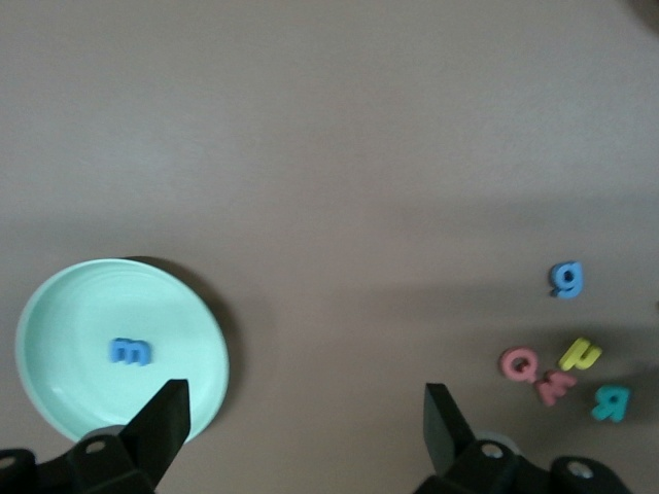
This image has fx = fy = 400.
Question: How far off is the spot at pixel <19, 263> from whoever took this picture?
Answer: 38.7 centimetres.

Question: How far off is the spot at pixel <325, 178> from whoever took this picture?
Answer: 36.5 centimetres.

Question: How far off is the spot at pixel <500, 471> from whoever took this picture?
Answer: 9.7 centimetres.

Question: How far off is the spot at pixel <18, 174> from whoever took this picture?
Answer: 37.1 centimetres.

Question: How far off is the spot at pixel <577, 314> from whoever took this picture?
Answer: 38.2 centimetres.

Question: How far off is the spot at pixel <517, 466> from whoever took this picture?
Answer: 10.0 centimetres.

